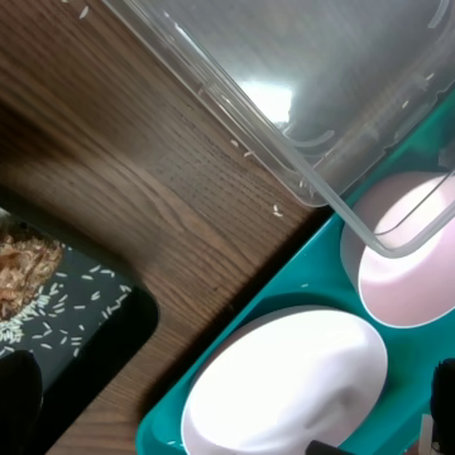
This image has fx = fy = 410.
(1) How far past the fingertips, in the pointing direction, is the pink bowl at (415, 286), in mm? Leave out the unit.
Solution: 208
(2) Left or right of the gripper: the pink bowl at (415, 286)?
Solution: right
